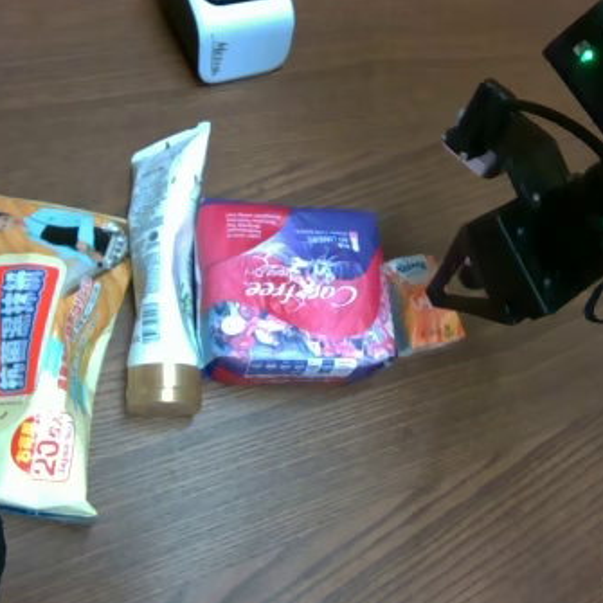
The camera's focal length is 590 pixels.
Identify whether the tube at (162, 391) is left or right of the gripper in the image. Left
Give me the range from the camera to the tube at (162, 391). 35.6 centimeters
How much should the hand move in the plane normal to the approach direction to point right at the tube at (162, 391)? Left 8.2 centimeters / down 12.2 centimeters
